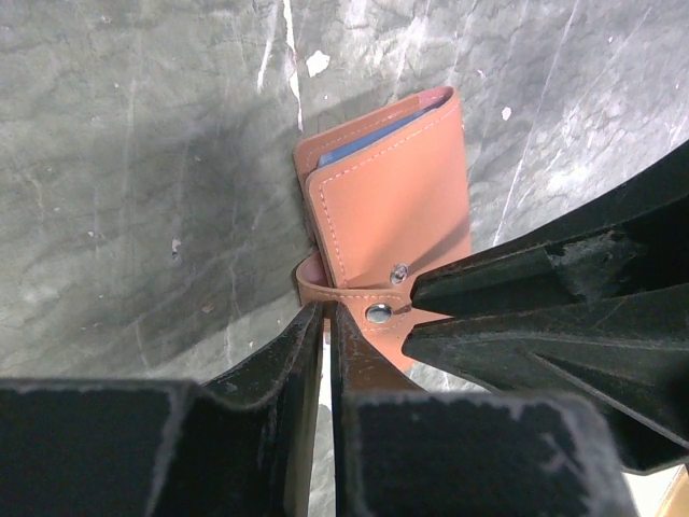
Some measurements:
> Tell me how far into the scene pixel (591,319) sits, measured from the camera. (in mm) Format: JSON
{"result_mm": 106}
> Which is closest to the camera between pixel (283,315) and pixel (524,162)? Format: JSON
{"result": "pixel (283,315)"}
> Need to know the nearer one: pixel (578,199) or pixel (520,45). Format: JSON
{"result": "pixel (520,45)"}
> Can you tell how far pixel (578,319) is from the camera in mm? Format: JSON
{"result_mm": 109}
